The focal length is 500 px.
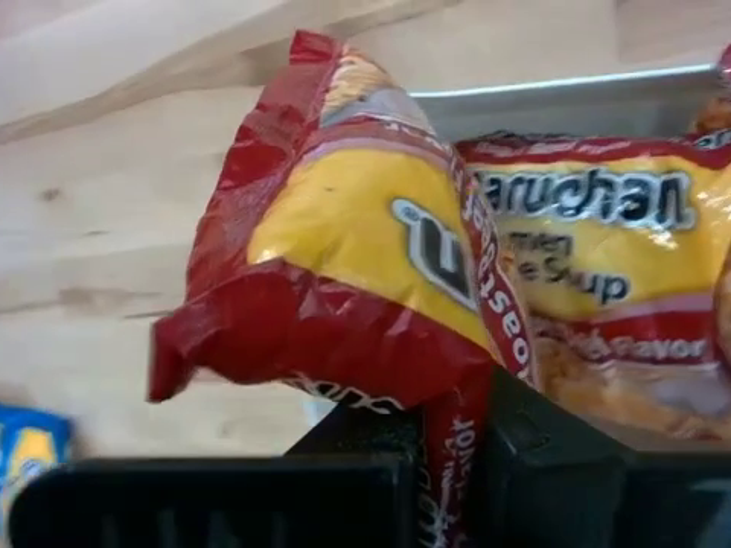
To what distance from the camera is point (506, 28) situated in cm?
19.9

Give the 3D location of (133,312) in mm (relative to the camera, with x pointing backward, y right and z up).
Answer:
(-345, -157, -26)

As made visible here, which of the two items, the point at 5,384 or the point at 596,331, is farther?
the point at 5,384

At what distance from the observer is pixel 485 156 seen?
147 millimetres

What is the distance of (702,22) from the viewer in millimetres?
170

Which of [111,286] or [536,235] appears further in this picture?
[111,286]

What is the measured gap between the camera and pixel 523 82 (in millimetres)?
202

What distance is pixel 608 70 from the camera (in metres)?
0.19

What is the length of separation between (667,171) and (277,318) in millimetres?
104

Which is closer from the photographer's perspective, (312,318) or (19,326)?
(312,318)

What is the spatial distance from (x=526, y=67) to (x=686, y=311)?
12.9 cm

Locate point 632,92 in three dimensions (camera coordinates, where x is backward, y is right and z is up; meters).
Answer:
(-0.174, 0.097, 0.066)

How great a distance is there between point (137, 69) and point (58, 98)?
73 millimetres

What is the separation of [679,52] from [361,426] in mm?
190

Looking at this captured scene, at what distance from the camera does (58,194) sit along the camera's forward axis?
1.137ft

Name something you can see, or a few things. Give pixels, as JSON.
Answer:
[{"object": "red-and-yellow Maruchan packet", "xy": [347, 261]}]

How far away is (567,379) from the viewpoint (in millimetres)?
136

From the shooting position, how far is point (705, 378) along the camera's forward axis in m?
0.12
